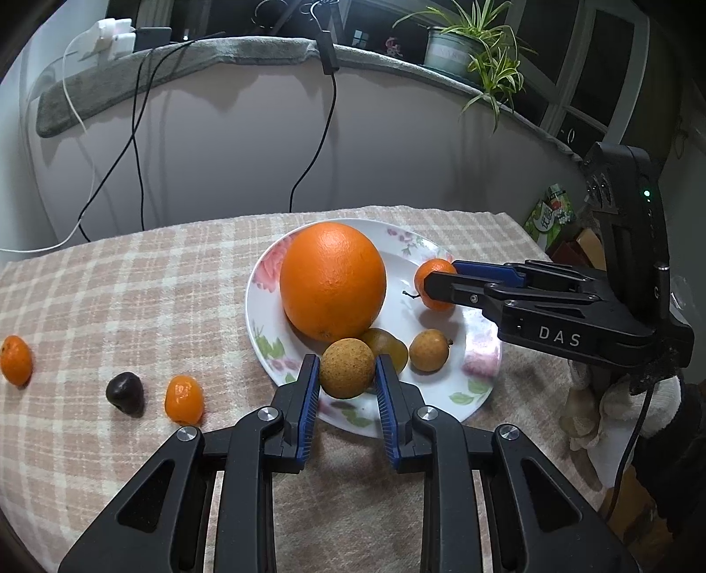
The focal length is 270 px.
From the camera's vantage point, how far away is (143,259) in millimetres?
193

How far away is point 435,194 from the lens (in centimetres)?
53.0

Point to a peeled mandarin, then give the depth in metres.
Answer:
(184, 399), 0.118 metres

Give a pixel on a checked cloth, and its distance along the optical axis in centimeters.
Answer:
(133, 287), 17.2 centimeters

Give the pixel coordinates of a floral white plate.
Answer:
(441, 399)

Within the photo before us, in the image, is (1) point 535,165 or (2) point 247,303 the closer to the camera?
(2) point 247,303

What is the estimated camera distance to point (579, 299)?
9.3 cm

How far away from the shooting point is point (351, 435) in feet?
0.470

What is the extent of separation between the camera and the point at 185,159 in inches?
12.24

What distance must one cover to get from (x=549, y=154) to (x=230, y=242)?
79.0 centimetres

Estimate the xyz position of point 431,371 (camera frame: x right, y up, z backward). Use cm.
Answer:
(5.7, -5.2, -17.2)

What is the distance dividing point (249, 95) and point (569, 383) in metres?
0.511

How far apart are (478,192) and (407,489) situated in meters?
0.627

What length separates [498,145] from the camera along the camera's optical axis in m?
0.463

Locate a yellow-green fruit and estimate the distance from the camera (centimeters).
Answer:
[391, 346], 15.2 centimeters

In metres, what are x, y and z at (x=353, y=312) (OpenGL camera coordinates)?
(0.003, -0.010, -0.143)

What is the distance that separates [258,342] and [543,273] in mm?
192

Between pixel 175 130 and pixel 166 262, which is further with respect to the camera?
pixel 175 130

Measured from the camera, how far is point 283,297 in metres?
0.155

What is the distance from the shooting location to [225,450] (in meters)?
0.064

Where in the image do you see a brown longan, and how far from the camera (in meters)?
[429, 351], 0.161 meters

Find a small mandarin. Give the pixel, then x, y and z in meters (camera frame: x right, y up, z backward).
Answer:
(436, 266), at (0.062, 0.019, -0.182)

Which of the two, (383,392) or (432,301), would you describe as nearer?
(383,392)
